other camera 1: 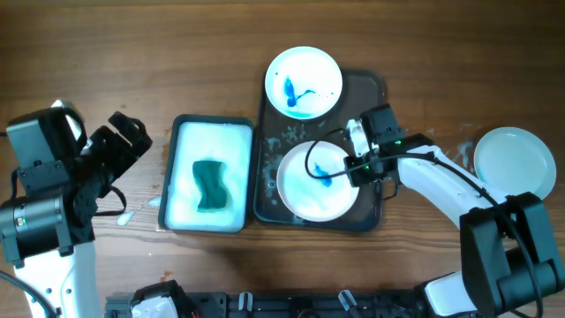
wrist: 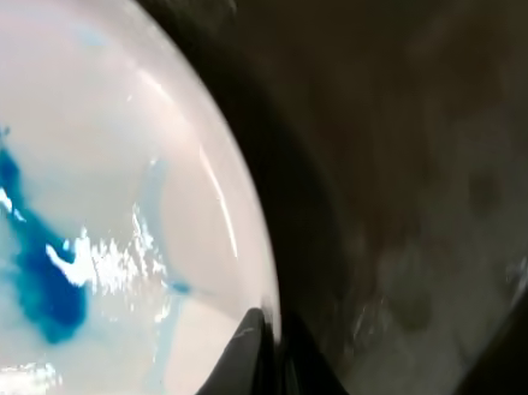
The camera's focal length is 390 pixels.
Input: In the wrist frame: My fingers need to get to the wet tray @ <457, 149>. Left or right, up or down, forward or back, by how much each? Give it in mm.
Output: Go 44 mm to the right, 40 mm up and 16 mm forward.
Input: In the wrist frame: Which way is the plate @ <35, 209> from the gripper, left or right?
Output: Going by the photo, left.
